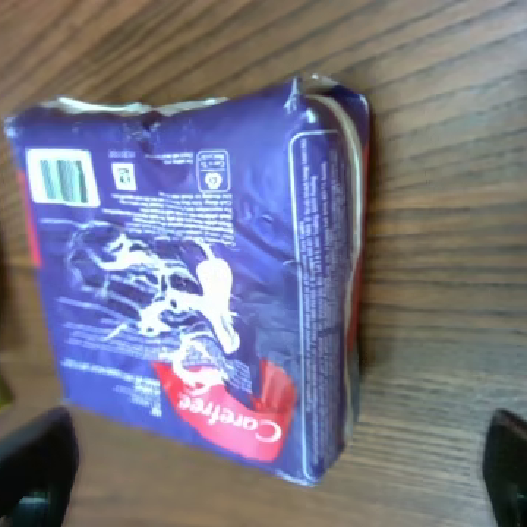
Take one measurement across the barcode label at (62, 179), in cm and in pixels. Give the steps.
Real span ≈ 1.9 cm
Endpoints: (62, 150), (62, 204)
Span in the image = 204 − 150 = 54 px
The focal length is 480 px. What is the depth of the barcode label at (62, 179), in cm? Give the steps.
Distance from the camera = focal length × real span ÷ span in the image = 480 × 1.9 ÷ 54 = 16.9 cm
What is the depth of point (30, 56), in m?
0.236
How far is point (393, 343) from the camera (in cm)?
18.2
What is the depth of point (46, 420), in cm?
8.5
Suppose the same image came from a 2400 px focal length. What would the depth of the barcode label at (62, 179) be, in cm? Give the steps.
Distance from the camera = focal length × real span ÷ span in the image = 2400 × 1.9 ÷ 54 = 84.4 cm
